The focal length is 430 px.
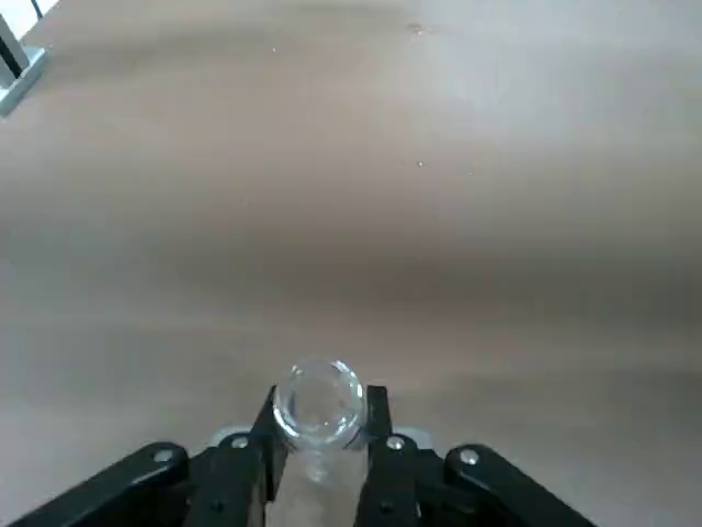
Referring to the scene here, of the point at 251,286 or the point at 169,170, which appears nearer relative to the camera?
the point at 251,286

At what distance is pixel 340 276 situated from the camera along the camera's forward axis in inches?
9.63

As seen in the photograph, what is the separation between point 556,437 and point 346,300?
0.403ft

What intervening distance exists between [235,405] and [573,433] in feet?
0.526

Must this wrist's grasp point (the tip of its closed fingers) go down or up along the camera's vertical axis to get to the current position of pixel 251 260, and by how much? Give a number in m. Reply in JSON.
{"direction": "up", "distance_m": 0.056}

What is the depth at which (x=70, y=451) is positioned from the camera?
0.187 metres

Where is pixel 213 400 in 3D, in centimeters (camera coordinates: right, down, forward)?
(-6.6, 6.2, 20.2)

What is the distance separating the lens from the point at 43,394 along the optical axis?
0.658ft

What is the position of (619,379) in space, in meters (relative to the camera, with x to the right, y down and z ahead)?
(0.136, 0.056, 0.215)

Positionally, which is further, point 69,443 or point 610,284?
point 610,284

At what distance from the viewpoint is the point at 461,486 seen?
97 mm

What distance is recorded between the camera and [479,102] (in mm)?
346

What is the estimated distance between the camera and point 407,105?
0.340 m

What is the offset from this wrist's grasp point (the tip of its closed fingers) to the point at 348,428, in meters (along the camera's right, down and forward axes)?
(0.007, -0.004, -0.030)

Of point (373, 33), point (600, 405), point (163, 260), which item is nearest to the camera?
point (600, 405)

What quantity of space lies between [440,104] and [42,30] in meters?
0.364

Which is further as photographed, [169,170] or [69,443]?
[169,170]

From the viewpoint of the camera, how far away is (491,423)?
0.201 metres

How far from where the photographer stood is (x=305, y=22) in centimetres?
41.1

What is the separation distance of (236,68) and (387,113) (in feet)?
0.456

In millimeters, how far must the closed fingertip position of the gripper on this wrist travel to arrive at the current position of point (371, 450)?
49

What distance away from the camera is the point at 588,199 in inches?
11.31

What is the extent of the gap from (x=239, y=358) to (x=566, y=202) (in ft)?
0.759

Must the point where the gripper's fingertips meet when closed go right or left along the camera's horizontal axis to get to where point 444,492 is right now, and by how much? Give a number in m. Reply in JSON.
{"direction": "right", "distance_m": 0.030}

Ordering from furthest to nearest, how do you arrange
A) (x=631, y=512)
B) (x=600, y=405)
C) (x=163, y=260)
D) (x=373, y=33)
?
(x=373, y=33) → (x=163, y=260) → (x=600, y=405) → (x=631, y=512)

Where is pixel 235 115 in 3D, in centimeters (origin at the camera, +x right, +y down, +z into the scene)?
(-9.0, -11.8, 32.5)

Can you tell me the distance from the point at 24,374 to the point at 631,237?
35.1cm
